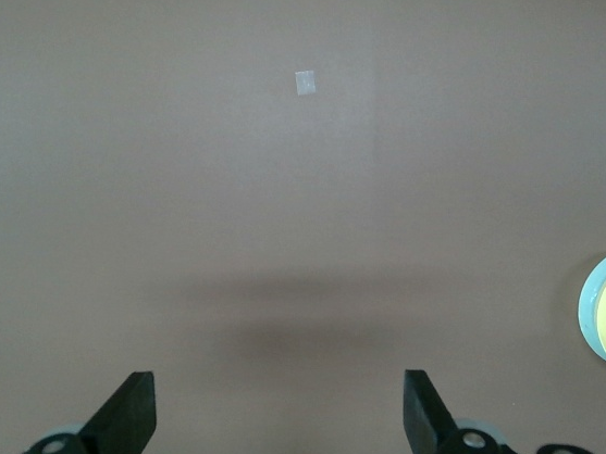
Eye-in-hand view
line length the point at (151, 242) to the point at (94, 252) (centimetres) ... 8
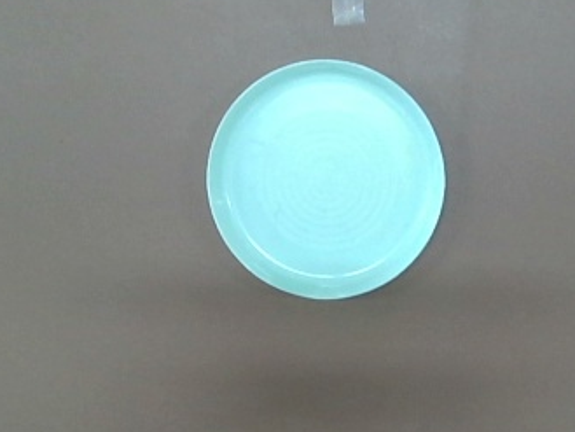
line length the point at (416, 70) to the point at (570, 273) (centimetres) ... 20
